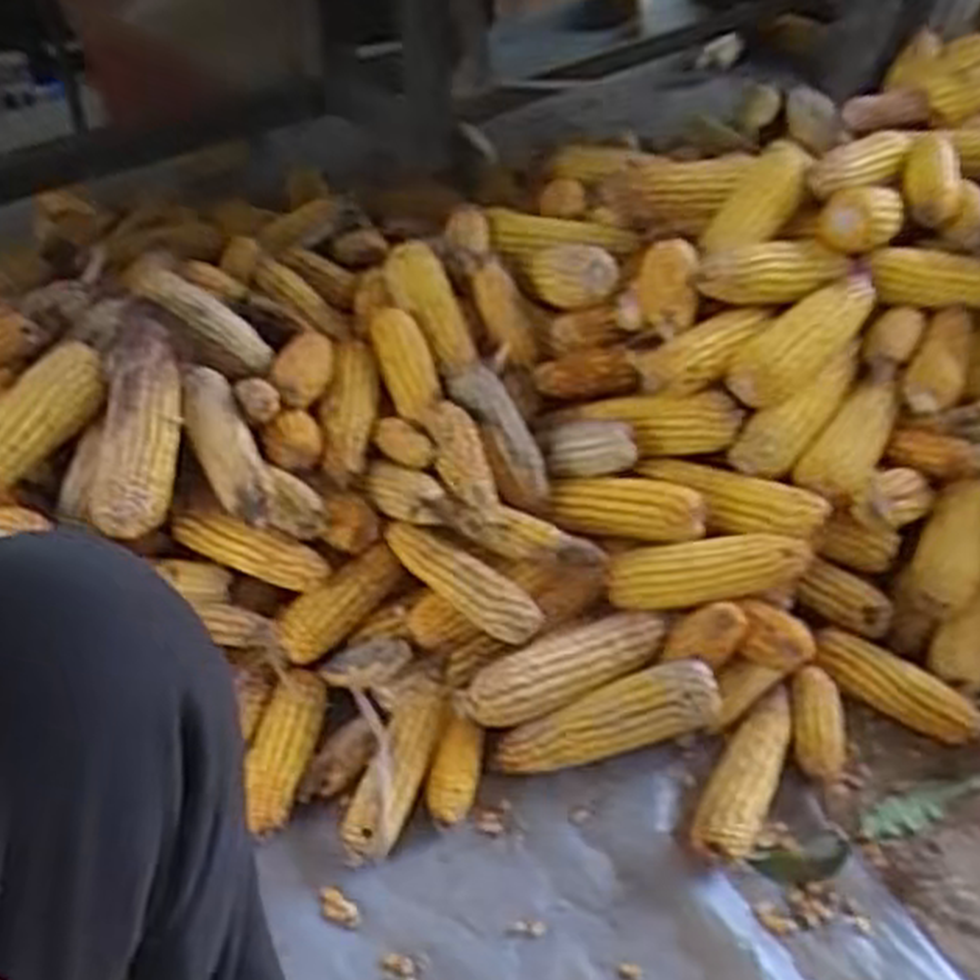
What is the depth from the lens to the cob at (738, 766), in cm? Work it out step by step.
Edge pixels: (781, 687), (719, 857)
Physical span parallel to the image plane ≈ 12.5 cm
Span in the image = √((781 - 719)² + (857 - 687)²) = 181 px
Focal length ≈ 1080 px
Distance = focal length · physical span / span in the image = 1080 · 12.5 / 181 = 74.6 cm
